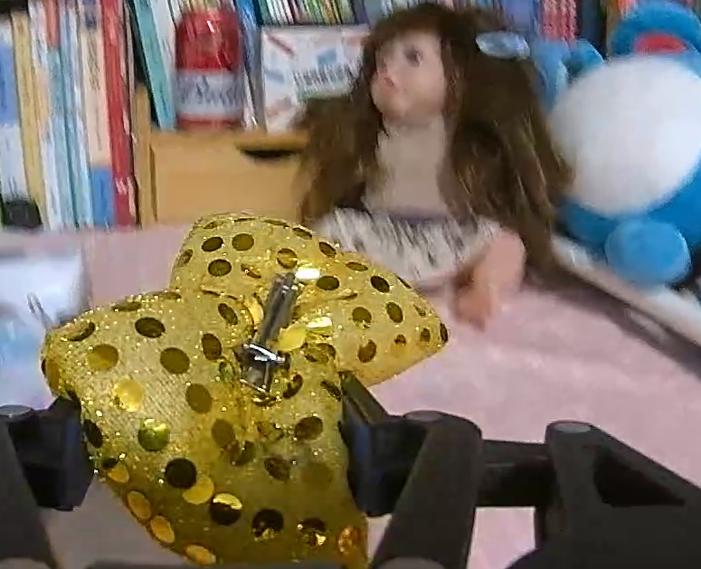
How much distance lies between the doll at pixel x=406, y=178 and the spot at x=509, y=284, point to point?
11.8 centimeters.
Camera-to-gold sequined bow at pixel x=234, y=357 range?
12.4 centimeters.
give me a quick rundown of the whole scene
A black gripper is holding a shiny gold bow covered in sequins, with a metal clip on it, over a pink surface. Behind it are a doll with long brown hair and a blue and white plush toy. Shelves of books and a wooden drawer unit with a red container on top fill the background.
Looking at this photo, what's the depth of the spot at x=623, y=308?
47.9 centimeters.
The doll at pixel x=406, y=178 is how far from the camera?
50.6 centimeters.
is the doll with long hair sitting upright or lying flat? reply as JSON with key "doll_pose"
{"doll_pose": "upright"}
